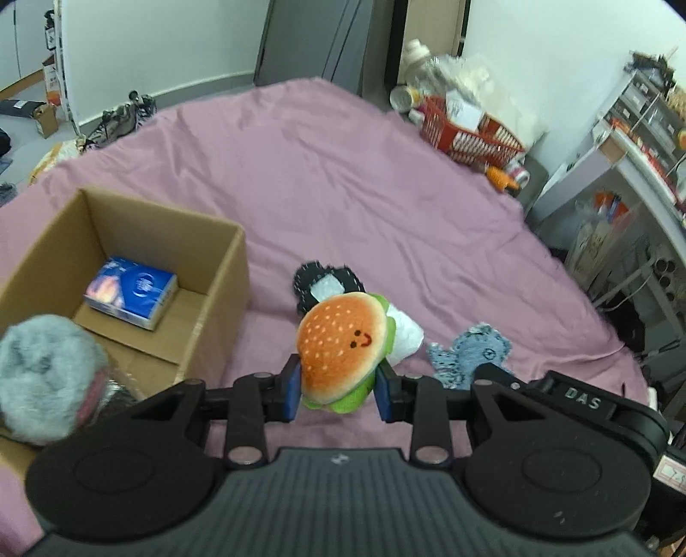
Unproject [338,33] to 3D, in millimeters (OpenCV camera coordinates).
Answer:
(0, -955, 932)

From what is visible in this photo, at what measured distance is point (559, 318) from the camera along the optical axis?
35.9 centimetres

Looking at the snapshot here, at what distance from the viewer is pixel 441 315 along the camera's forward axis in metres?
0.30

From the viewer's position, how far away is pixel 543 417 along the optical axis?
0.07 meters

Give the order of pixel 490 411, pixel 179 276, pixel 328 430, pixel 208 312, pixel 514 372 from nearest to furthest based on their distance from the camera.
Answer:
pixel 490 411 < pixel 208 312 < pixel 328 430 < pixel 179 276 < pixel 514 372

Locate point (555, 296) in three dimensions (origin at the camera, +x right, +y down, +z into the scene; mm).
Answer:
(302, 16, 373)

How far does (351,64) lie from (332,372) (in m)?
1.22

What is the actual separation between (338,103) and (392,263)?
0.34 meters

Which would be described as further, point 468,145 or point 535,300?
point 468,145

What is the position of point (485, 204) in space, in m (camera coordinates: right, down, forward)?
(0.223, -0.123, 0.437)

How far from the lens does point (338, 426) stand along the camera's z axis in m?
0.22

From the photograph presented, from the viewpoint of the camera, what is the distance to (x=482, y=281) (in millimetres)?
345

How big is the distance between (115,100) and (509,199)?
4.553 feet

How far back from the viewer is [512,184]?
1.675 feet

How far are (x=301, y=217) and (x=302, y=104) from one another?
0.839 ft

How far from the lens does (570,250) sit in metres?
0.68

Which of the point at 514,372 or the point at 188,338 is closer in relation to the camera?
the point at 188,338

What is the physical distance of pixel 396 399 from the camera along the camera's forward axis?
0.321ft

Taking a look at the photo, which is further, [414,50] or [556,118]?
[556,118]

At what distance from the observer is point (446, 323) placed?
0.971 feet

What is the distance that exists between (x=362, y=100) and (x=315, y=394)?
1.832 ft

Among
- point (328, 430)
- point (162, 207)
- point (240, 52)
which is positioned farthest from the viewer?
point (240, 52)

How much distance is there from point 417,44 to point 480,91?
0.675 feet
